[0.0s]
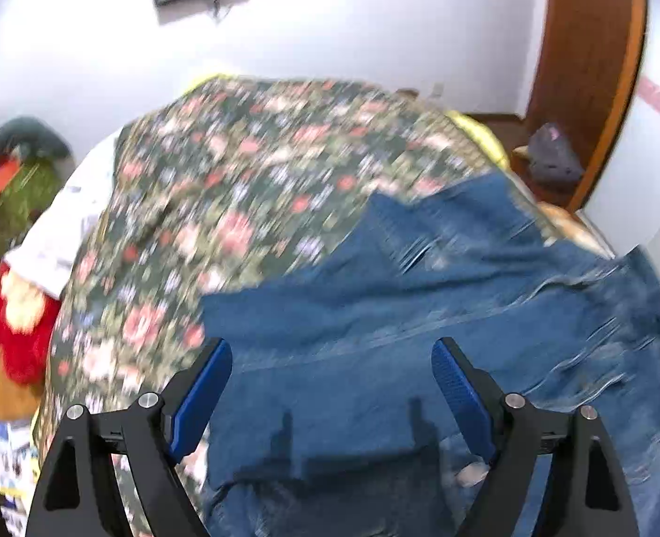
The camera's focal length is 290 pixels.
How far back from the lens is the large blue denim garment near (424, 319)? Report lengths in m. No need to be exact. The depth is 0.25 m.
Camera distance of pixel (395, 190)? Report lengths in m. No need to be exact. Roughly 0.35 m.
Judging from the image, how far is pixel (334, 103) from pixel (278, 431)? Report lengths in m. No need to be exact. Just about 0.60 m.
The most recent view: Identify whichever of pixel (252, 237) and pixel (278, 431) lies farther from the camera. It would be pixel (252, 237).
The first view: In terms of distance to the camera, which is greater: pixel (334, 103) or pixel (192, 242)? Farther: pixel (334, 103)
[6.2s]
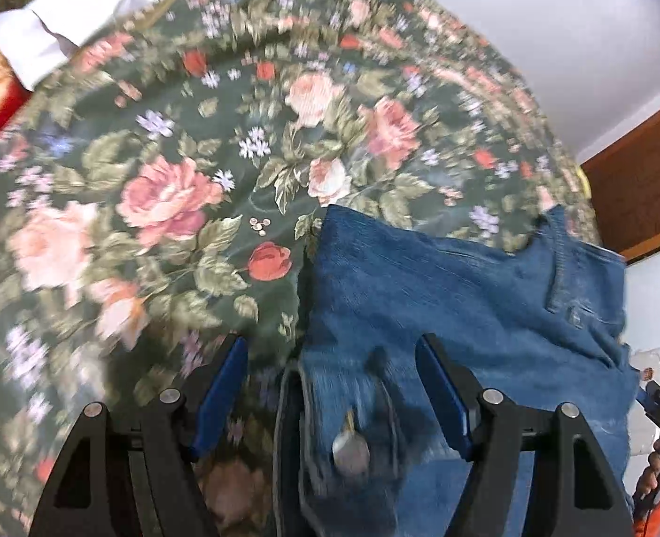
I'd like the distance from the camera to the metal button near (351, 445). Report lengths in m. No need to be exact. Roughly 0.10 m.
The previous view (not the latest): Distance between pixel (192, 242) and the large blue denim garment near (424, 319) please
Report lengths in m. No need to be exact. It's about 0.30 m.
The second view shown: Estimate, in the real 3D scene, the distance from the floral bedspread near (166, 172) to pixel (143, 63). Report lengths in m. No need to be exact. Best guess: 0.09 m.
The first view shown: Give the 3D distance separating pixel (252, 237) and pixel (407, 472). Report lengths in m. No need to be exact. Just about 0.31 m.
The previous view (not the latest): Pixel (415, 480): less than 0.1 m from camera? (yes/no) No.
